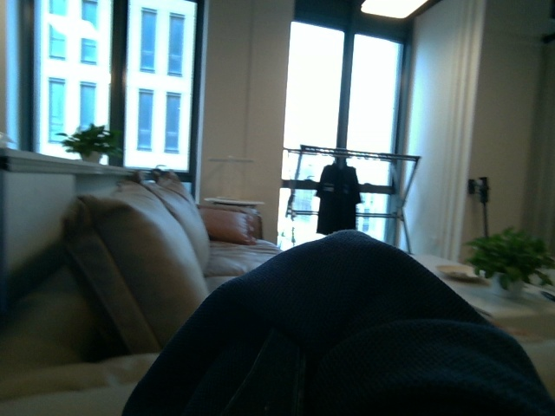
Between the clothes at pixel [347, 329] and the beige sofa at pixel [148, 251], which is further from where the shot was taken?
The beige sofa is more distant.
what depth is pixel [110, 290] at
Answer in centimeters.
Roughly 51.5 centimeters.
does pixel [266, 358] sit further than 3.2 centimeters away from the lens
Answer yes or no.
Yes.
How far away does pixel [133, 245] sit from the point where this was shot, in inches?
Around 21.5 inches.
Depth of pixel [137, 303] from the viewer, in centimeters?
Depth: 53.1 centimeters.
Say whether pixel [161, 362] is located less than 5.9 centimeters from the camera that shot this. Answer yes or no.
No.
